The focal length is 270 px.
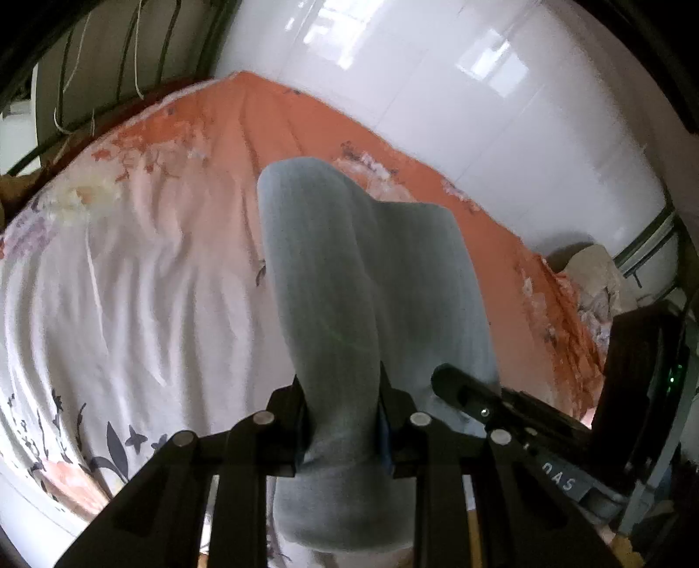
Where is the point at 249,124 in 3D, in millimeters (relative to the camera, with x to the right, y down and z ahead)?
(-172, -332, 414)

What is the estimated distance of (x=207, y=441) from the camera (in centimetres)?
7.1

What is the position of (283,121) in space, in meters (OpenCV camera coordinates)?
(-0.117, -0.370, 0.463)

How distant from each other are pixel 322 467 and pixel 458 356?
106 mm

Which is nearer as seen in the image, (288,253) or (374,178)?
(288,253)

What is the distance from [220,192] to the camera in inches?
12.48

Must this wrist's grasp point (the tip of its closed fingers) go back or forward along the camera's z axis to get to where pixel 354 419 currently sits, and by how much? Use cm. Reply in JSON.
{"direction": "back", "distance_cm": 4.0}

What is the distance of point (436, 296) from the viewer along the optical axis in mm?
162

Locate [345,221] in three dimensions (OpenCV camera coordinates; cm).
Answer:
(0.3, -3.8, 12.8)

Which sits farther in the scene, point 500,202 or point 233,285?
point 500,202

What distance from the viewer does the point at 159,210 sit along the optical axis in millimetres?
249

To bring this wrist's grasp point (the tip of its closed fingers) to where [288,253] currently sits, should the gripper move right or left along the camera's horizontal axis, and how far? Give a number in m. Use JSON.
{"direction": "left", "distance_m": 0.021}

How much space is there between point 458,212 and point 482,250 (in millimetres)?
119

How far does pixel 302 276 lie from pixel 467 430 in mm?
133

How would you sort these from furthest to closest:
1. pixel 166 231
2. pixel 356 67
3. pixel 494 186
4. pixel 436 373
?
1. pixel 494 186
2. pixel 356 67
3. pixel 166 231
4. pixel 436 373

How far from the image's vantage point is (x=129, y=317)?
177 mm

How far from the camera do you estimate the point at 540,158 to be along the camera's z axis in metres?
0.636

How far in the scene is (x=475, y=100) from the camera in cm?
54.6

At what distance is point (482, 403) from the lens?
0.122 m

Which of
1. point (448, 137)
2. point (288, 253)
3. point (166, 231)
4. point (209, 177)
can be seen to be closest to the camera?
point (288, 253)

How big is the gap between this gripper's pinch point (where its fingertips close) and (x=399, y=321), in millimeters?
47

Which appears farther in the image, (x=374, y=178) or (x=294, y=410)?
(x=374, y=178)

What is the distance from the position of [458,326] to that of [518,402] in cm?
7.4

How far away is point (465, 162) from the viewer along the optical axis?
71.9cm

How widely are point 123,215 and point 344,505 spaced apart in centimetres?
31.8

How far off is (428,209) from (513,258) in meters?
0.673

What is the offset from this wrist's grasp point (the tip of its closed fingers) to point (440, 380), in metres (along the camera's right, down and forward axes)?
(0.058, 0.012, 0.013)
